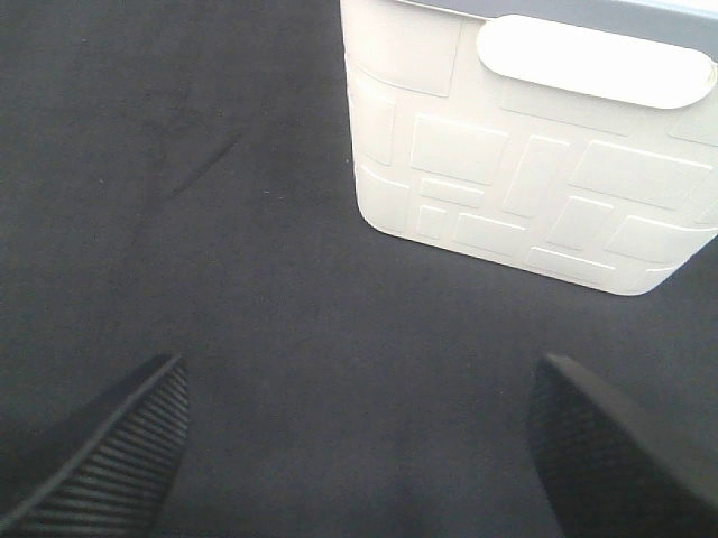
Between the white bin located at column 527, row 168 and the surface at column 653, row 447, what's the distance (centimeters)? Just the number.
=> 23.4
Distance of the white bin located at column 527, row 168 from the lens (centimeters)? Just the number.
=> 29.8
Depth estimate for the surface at column 401, row 460, please. Use centimeters. Just the number.
=> 31.7
